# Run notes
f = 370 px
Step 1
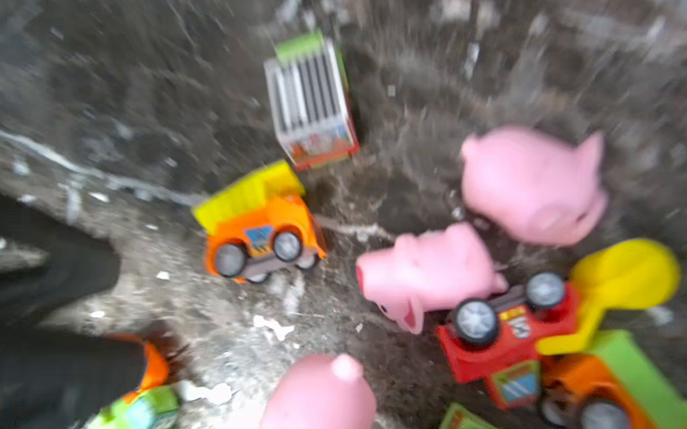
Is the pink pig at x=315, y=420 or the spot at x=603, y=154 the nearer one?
the pink pig at x=315, y=420
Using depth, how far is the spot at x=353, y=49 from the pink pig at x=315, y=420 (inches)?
about 6 inches
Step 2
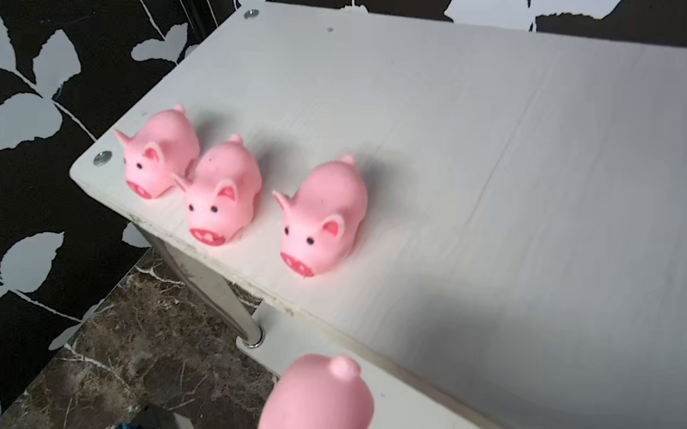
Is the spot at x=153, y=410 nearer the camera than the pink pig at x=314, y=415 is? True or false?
false
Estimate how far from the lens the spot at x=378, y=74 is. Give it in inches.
about 9 inches
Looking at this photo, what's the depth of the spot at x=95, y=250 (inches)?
about 24 inches
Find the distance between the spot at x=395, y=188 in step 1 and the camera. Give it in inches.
about 6 inches
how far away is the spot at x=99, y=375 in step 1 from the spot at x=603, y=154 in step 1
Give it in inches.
about 7 inches
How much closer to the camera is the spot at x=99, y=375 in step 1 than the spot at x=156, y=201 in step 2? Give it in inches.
5 inches
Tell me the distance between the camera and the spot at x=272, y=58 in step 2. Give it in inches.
about 10 inches
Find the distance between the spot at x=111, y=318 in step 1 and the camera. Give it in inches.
about 7 inches
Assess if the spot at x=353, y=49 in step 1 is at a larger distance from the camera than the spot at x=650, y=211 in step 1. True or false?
true
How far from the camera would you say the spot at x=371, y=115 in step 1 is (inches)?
about 7 inches
